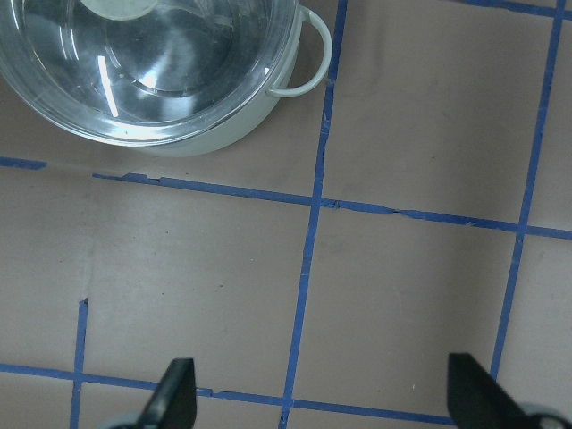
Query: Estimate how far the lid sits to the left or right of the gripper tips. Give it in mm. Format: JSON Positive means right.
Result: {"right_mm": -173}
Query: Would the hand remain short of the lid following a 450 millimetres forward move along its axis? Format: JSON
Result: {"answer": false}
